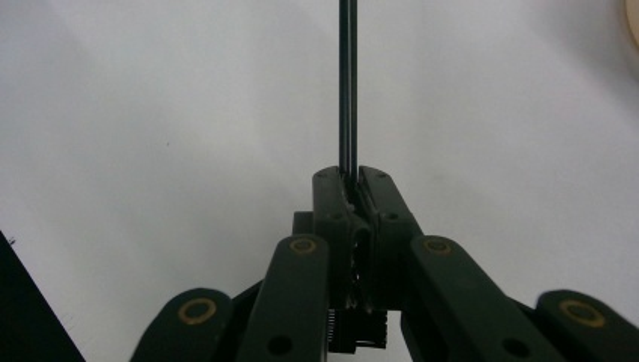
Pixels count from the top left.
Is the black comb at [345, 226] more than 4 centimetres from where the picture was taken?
The camera can't see the black comb from here.

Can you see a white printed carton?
No

